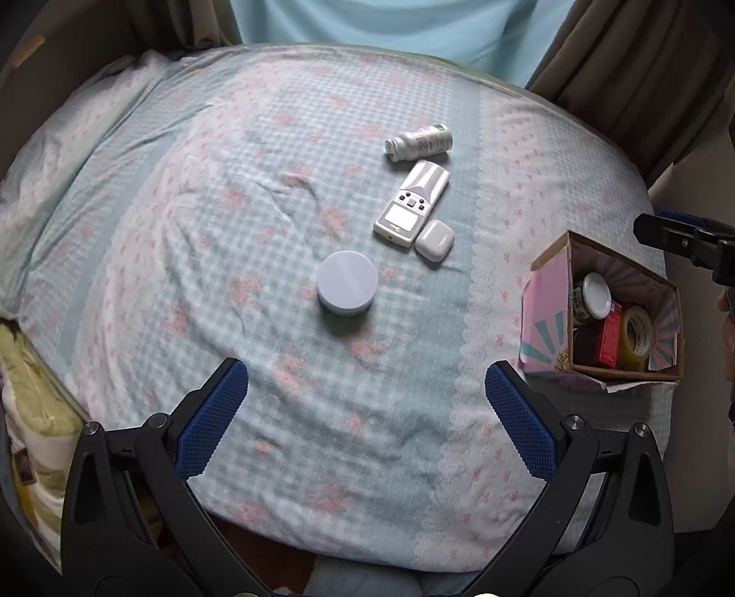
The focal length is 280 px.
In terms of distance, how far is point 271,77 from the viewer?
51.2 cm

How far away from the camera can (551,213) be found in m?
0.415

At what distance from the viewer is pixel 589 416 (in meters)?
0.290

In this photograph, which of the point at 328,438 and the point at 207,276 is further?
the point at 207,276

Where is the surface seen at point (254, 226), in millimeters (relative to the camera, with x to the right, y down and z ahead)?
(-160, -77, 375)

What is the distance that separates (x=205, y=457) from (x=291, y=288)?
0.930ft

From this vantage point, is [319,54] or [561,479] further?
[319,54]

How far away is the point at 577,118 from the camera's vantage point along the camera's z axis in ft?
1.874

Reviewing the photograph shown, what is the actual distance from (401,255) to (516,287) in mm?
174

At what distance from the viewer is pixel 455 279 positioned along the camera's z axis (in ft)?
1.201

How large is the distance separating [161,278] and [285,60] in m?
0.607

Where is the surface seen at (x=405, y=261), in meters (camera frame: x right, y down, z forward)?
(0.050, -0.026, 0.370)

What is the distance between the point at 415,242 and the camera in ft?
1.209

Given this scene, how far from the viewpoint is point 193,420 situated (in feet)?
0.220

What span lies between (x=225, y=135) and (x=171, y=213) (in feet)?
0.609

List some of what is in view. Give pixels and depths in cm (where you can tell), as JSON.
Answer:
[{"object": "white earbud case", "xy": [434, 240], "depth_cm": 36.5}, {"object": "cardboard box", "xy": [547, 317], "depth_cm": 29.5}, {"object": "folded yellow-green blanket", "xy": [32, 413]}, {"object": "red carton", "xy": [609, 338]}, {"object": "tape roll", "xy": [637, 332]}, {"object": "white remote", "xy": [412, 203], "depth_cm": 38.3}]

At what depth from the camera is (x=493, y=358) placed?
33.0 cm

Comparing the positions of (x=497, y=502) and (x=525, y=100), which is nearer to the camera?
(x=497, y=502)
